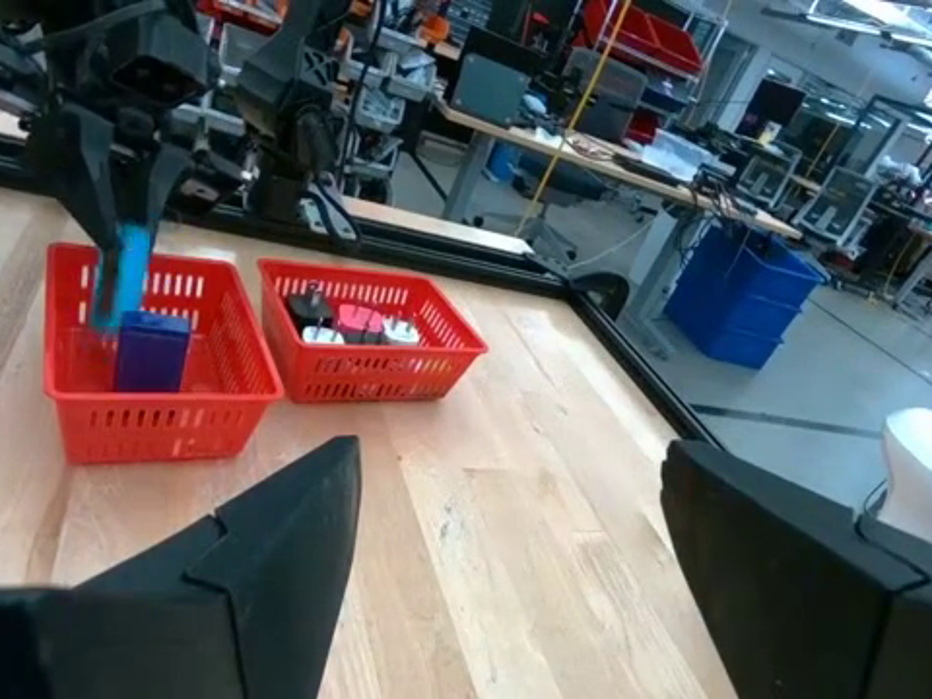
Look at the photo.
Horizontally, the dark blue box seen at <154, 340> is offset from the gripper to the left.
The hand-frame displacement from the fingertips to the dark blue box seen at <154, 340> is 0.172 m left, 0.058 m down and 0.223 m forward.
